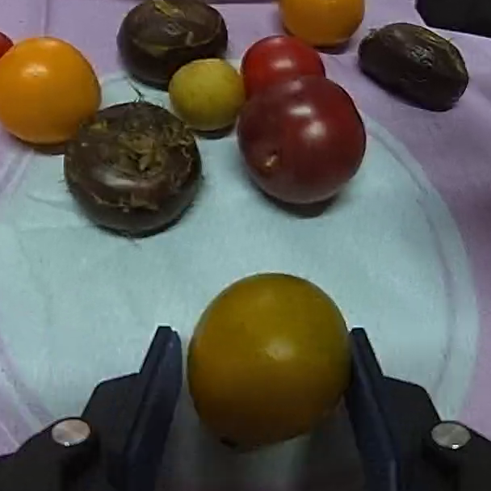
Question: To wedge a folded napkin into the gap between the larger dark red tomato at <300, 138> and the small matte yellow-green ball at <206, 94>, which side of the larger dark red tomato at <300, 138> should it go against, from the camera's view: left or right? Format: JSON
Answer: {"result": "left"}

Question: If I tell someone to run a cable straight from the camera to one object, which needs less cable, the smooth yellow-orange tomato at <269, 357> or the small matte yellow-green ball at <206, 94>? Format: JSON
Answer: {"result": "the smooth yellow-orange tomato"}

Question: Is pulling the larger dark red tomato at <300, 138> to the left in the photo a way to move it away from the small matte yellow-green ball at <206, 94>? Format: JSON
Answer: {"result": "no"}

